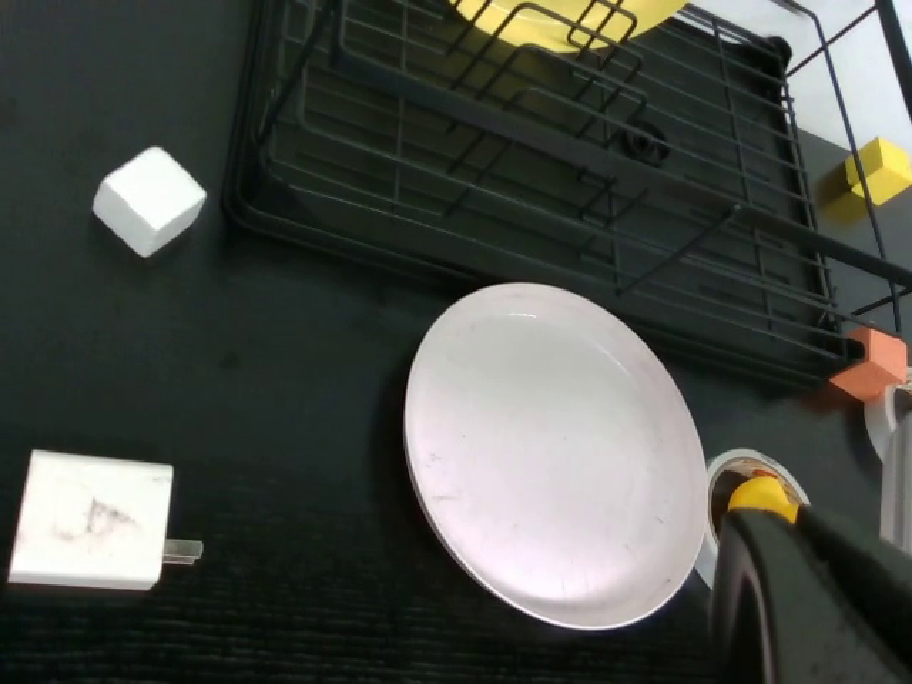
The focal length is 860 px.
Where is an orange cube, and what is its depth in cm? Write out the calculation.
Position in the image: (869, 364)
Endpoints: (860, 399), (887, 335)
Apparent size = √((887 - 860)² + (399 - 335)²) = 69 px
Real size ≈ 5.0 cm
Depth = focal length · real size / apparent size = 860 · 5.0 / 69 = 62.3 cm
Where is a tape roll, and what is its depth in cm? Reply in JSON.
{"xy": [723, 468], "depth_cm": 53.3}
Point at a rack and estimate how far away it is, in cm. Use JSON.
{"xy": [570, 158], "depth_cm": 41.6}
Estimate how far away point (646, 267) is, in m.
0.582
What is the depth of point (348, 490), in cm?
42.4
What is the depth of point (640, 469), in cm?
51.0
